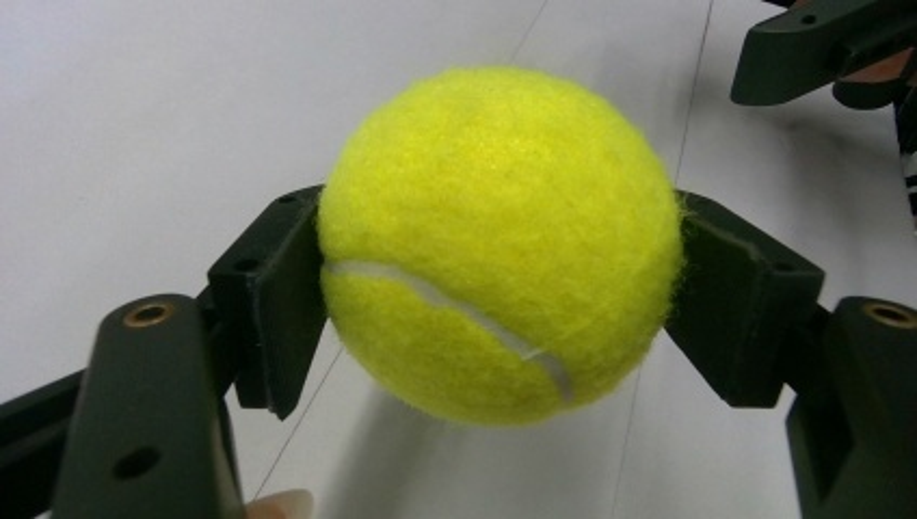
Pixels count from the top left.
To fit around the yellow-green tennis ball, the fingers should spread 5.1 cm.
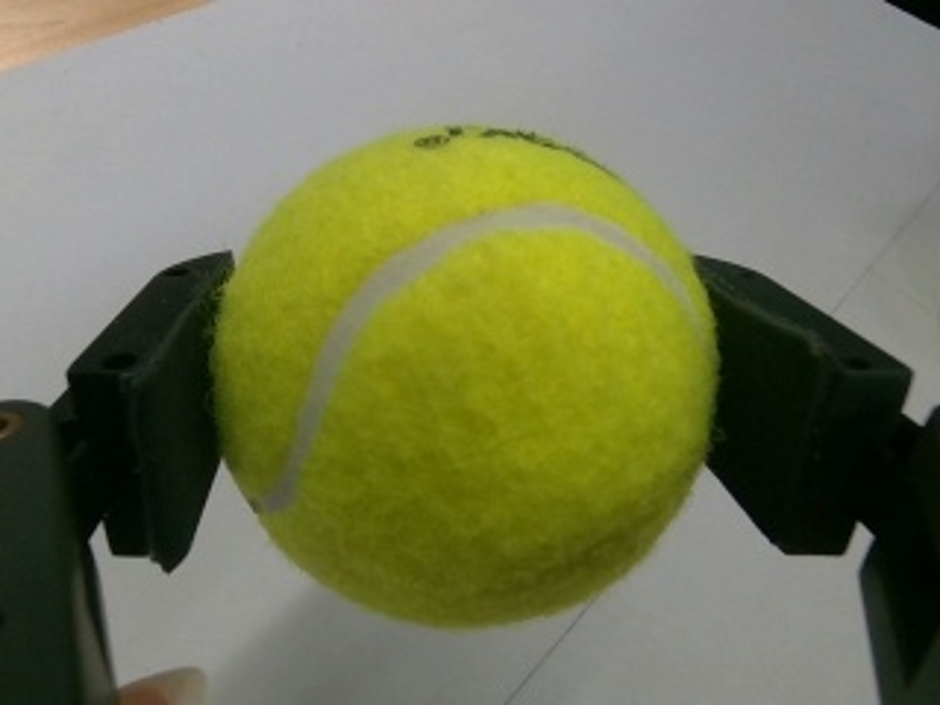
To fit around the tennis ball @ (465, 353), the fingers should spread 6.4 cm.
